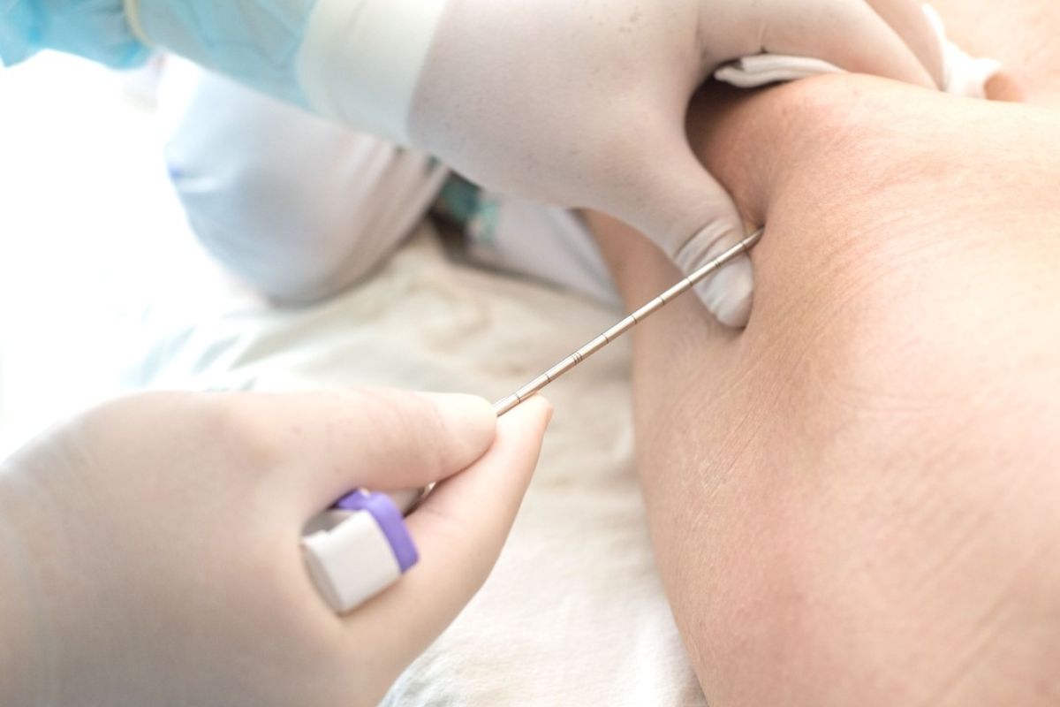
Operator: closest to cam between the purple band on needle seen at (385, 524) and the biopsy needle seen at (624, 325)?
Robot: the purple band on needle
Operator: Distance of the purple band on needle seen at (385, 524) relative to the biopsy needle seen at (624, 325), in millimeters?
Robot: 100 mm
